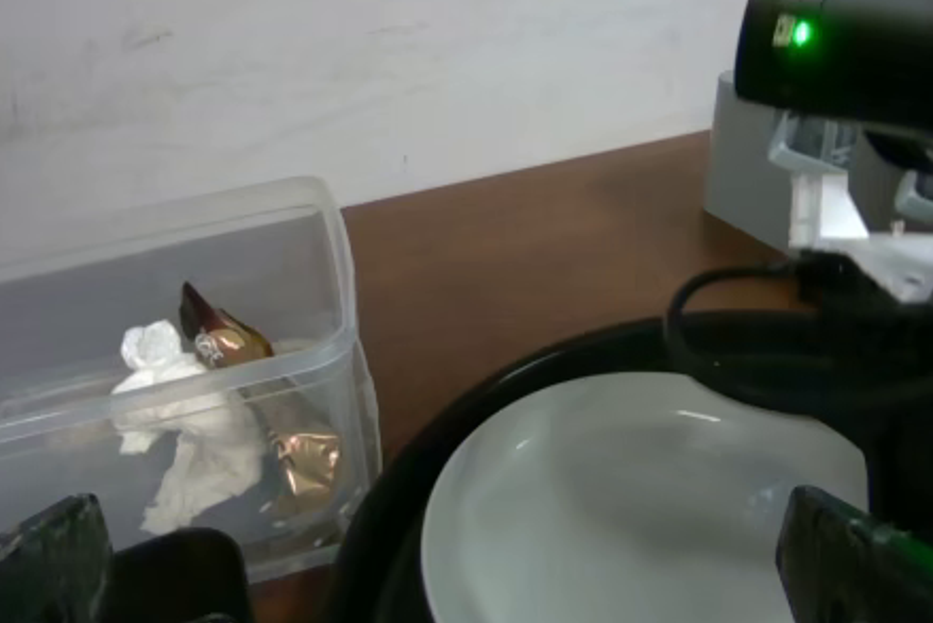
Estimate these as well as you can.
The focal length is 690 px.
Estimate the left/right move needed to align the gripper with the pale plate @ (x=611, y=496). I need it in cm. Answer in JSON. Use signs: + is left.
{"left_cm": -7.1}
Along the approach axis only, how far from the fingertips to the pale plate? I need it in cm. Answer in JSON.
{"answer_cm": 16.1}
